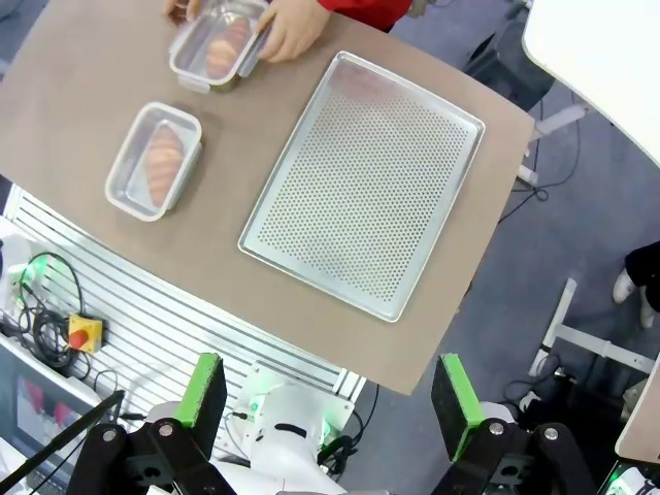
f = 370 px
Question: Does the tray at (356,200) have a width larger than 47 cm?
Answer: No.

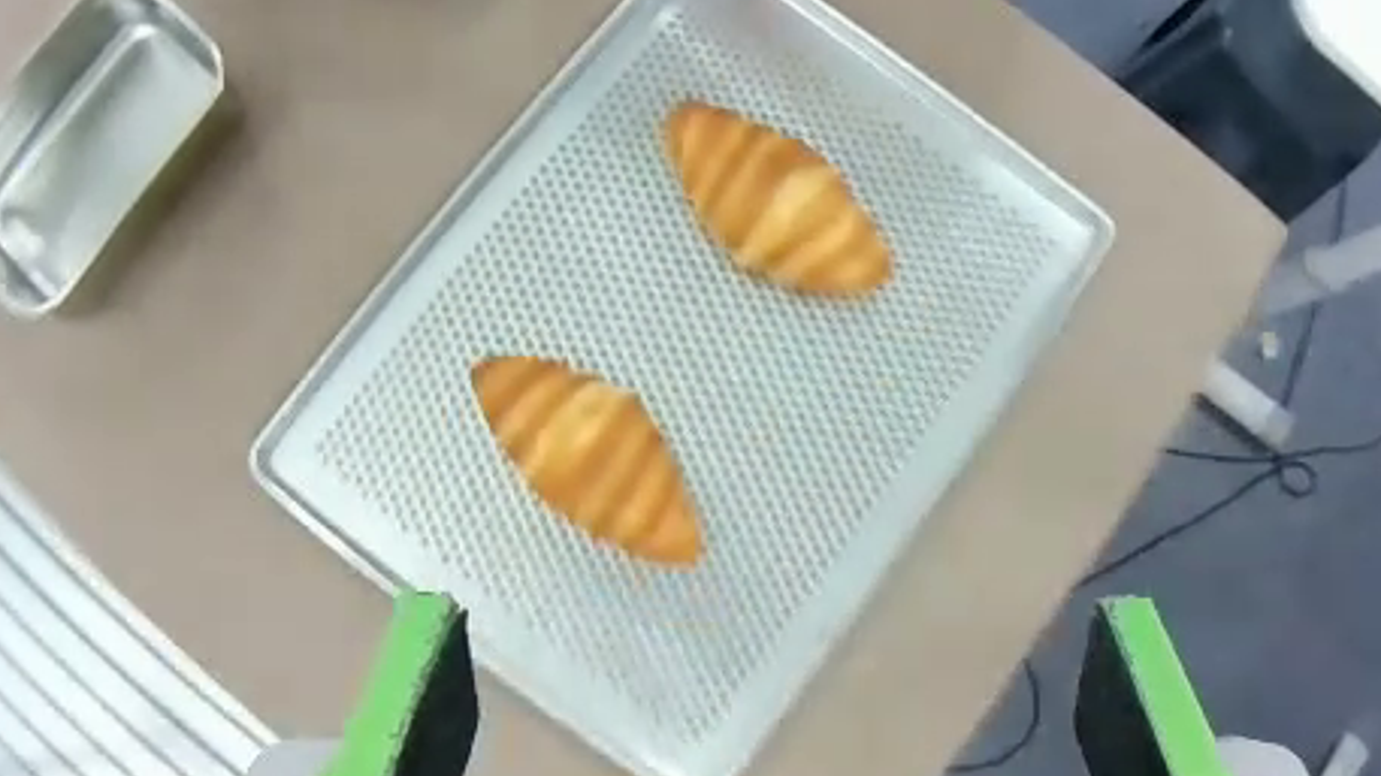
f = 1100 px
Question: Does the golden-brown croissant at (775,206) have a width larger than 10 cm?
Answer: No.

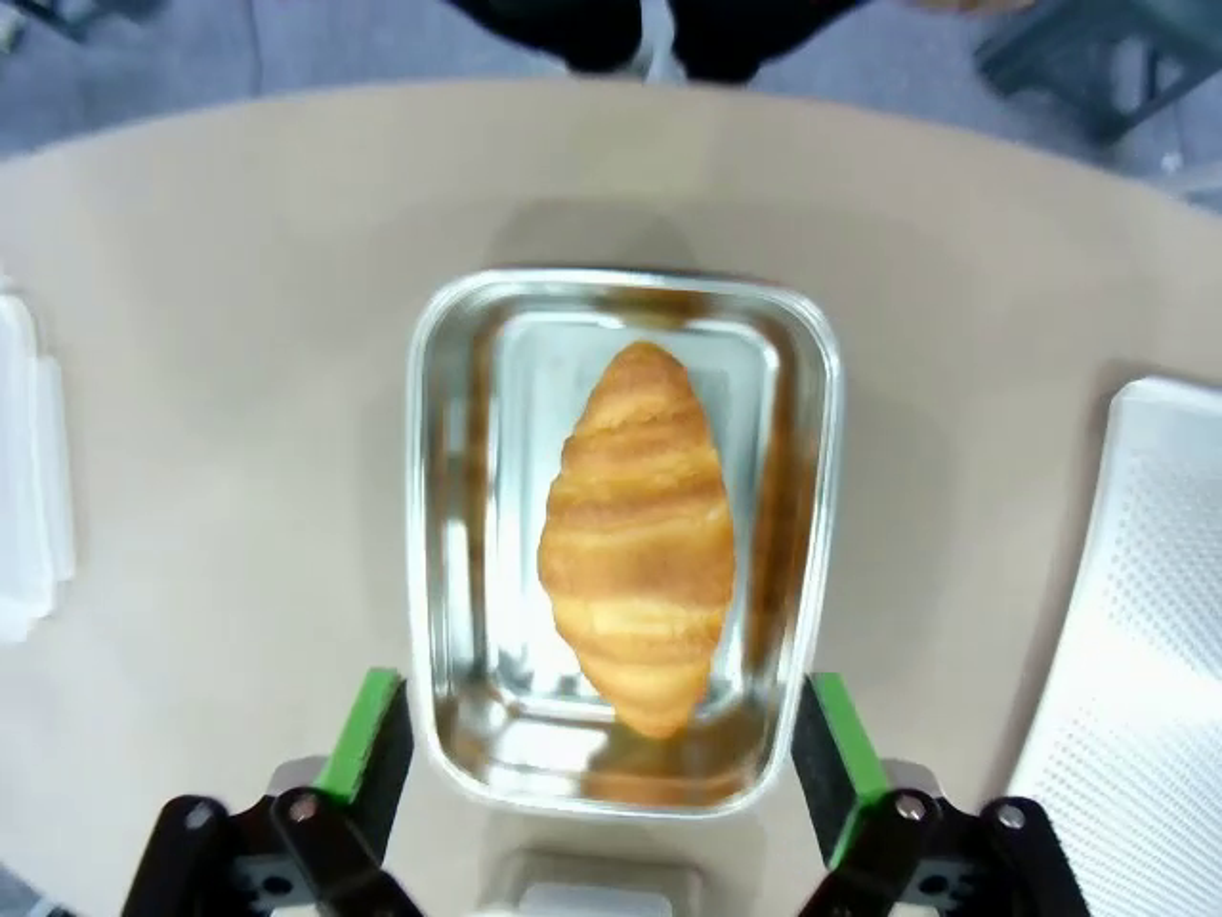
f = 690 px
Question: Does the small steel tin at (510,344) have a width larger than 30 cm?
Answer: No.

